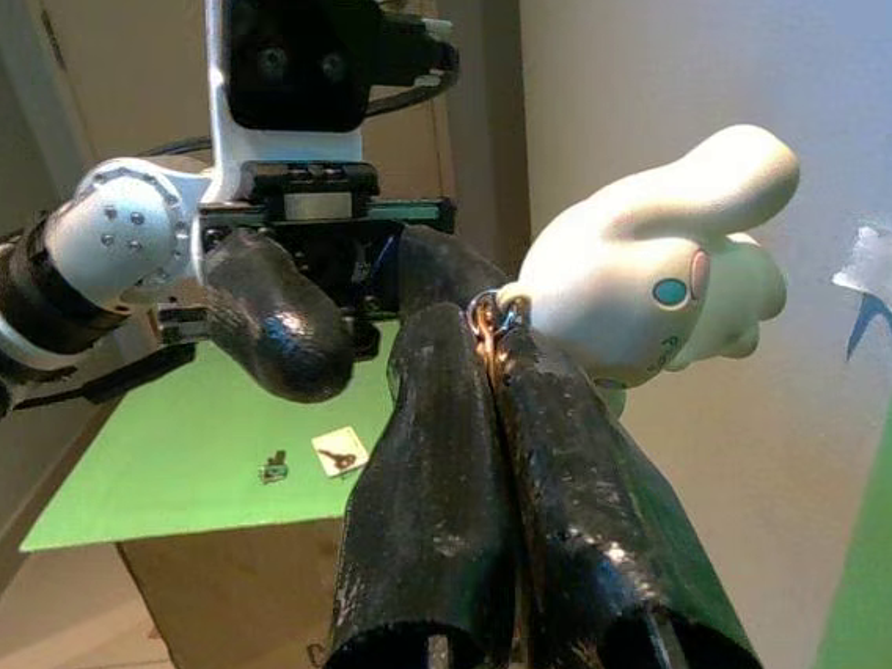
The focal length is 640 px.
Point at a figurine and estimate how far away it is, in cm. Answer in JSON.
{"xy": [652, 274], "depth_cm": 10.0}
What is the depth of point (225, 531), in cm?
69.2
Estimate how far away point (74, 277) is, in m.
0.254
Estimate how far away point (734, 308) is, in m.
0.109
